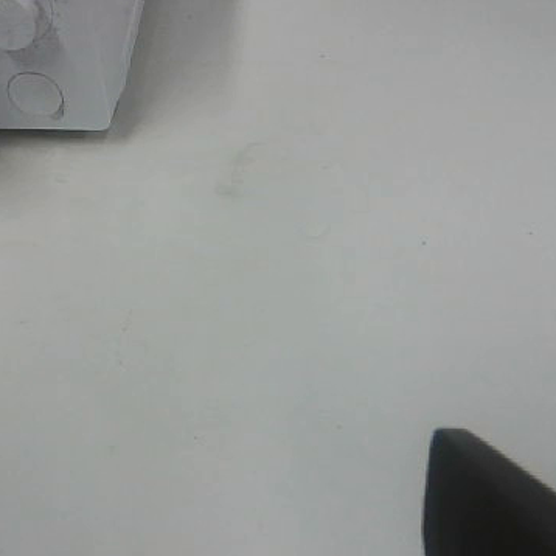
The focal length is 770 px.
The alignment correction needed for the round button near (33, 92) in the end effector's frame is 97mm to the left and 5mm up.
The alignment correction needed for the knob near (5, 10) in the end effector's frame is 100mm to the left and 57mm up.
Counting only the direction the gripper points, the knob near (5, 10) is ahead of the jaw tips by 367mm.
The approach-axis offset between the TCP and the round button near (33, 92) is 417mm.
